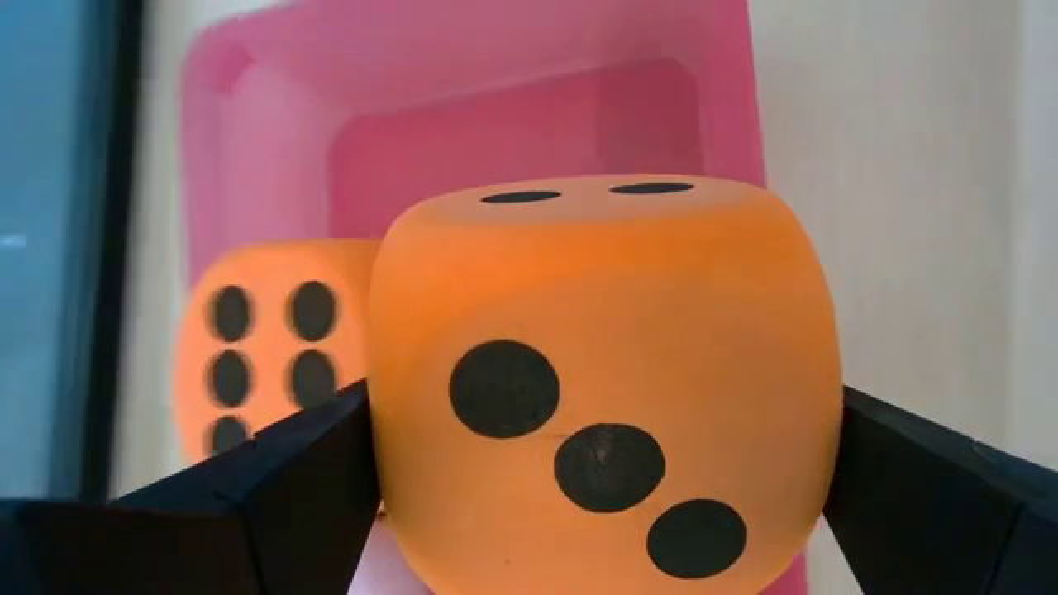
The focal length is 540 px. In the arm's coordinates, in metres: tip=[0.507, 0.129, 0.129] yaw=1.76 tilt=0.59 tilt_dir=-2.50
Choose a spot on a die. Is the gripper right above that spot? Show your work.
Die: pixel (604, 379)
Going straight down, the gripper lands at: (583, 395)
Offset right in the picture ≈ 0.010 m
Offset up in the picture ≈ 0.002 m
Picture right, in the arm's axes = (cos(yaw), sin(yaw)) = (cos(1.76), sin(1.76)) = (-0.188, 0.982)
Picture up, in the arm's axes = (-sin(yaw), cos(yaw)) = (-0.982, -0.188)
Move = offset right × picture right + offset up × picture up = 0.010 × (-0.188, 0.982) + 0.002 × (-0.982, -0.188) = (-0.004, 0.009) m
New position = tip + move = (0.507, 0.129) + (-0.004, 0.009) = (0.503, 0.138) m
Distance to move = √((-0.004)² + 0.009²) = 0.010 m
Lined up (within 0.02 m)? 0.010 < 0.02, so yes
